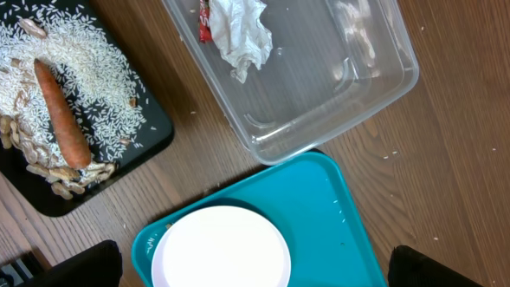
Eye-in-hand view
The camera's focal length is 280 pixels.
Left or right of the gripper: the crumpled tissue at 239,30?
left

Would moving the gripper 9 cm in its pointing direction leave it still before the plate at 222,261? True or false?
true

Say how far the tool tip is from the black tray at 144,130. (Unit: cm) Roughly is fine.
30 cm

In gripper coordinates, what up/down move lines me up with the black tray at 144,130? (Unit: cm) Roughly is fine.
down by 5 cm

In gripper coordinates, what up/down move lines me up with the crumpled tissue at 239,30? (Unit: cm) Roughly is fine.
up by 6 cm

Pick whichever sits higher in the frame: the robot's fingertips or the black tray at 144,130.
the black tray at 144,130

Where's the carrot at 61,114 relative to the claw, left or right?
left

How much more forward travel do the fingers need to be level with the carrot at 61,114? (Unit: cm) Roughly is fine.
23 cm

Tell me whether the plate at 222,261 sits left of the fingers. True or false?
true

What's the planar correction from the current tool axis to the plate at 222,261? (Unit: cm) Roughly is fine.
left by 5 cm and down by 23 cm

